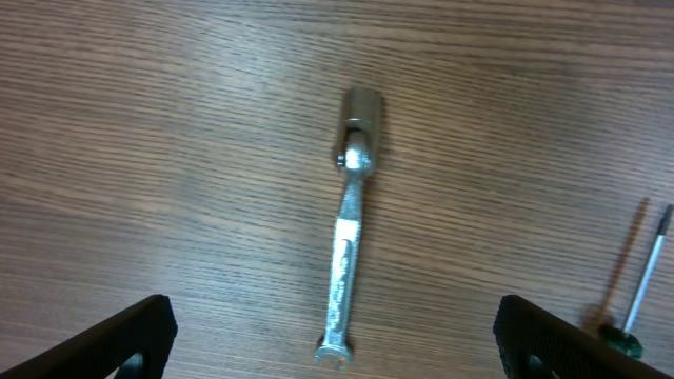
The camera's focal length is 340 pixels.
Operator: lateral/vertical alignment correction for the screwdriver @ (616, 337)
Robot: Right by 133 millimeters / down by 61 millimeters
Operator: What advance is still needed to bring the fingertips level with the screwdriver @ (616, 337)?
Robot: 43 millimeters
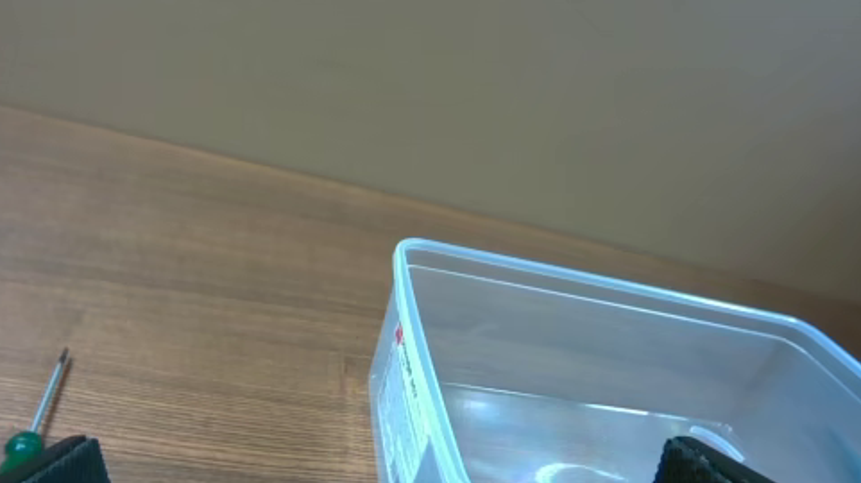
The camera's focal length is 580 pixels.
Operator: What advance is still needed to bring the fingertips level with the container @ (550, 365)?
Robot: 249 millimeters
